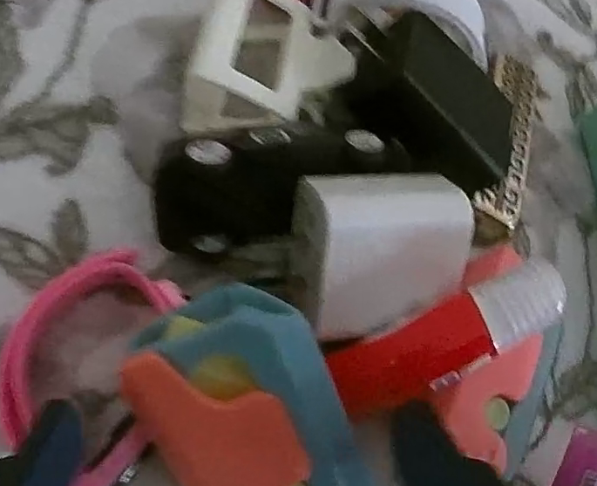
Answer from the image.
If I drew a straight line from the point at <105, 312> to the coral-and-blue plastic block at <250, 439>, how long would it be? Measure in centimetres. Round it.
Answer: 6 centimetres
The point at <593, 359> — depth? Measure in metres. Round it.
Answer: 0.18 metres
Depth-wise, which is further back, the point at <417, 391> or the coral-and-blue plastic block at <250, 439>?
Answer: the point at <417, 391>
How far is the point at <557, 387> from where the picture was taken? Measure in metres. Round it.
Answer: 0.17 metres
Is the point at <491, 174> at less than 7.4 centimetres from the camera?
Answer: no
